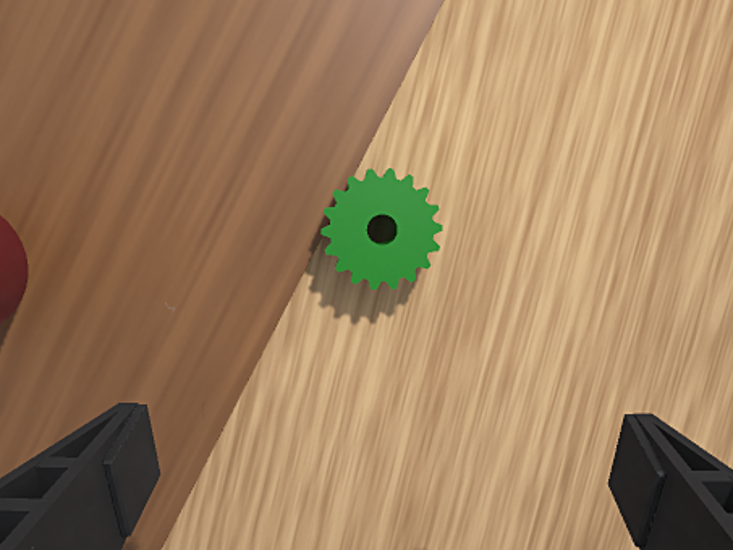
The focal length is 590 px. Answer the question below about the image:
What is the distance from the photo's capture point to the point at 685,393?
0.217m

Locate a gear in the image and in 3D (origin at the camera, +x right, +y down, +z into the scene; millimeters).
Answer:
(405, 240), at (12, -11, 187)

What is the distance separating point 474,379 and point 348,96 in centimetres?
11.0

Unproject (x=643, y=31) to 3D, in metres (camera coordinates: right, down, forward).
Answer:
(0.097, -0.086, 0.204)

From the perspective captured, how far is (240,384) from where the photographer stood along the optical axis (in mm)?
210

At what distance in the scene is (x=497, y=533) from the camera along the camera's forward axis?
0.220 m

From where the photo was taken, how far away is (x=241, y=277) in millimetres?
206

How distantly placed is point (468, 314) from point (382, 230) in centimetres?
4.3

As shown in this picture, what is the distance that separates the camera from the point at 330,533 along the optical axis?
218mm

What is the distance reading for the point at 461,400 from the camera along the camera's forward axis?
215 mm

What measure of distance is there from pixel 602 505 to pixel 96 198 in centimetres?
21.5

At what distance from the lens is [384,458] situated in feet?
0.708

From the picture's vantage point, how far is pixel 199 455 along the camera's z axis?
0.694 ft

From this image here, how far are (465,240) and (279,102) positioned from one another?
0.262 feet

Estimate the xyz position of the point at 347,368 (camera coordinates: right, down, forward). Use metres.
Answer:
(-0.007, 0.034, 0.212)
